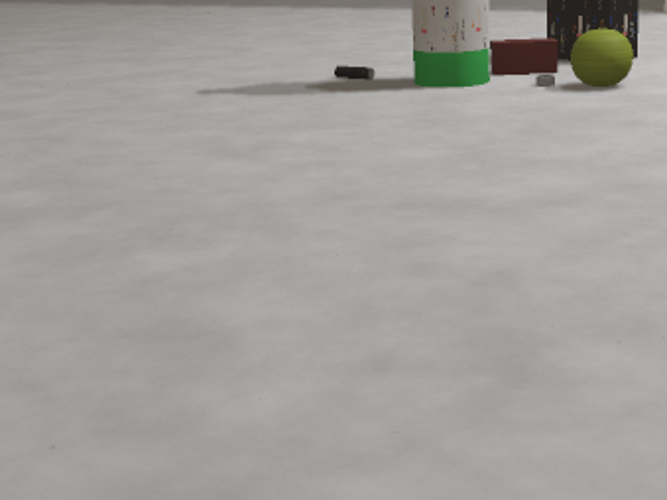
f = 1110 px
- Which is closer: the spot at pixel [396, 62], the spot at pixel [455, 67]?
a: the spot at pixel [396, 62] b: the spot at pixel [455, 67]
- b
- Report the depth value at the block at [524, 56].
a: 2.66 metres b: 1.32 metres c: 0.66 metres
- b
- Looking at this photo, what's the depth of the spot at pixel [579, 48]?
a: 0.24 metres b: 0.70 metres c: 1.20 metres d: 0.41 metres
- c
